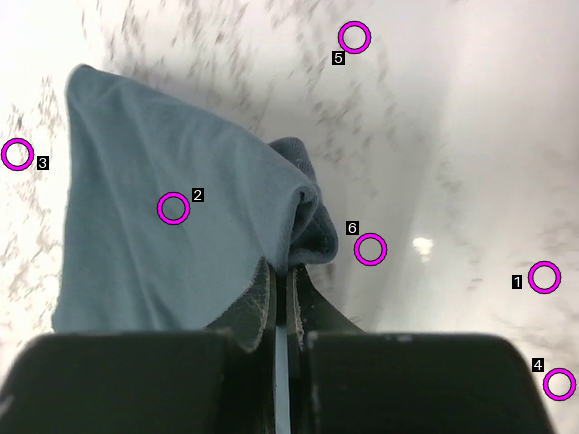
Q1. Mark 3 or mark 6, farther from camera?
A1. mark 3

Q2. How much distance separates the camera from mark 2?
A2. 24.6 cm

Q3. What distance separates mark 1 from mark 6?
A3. 10.4 cm

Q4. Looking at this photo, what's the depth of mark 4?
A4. 21.9 cm

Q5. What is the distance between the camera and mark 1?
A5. 21.2 cm

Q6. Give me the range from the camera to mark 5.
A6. 22.0 cm

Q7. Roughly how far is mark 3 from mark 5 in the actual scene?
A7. 30.7 cm

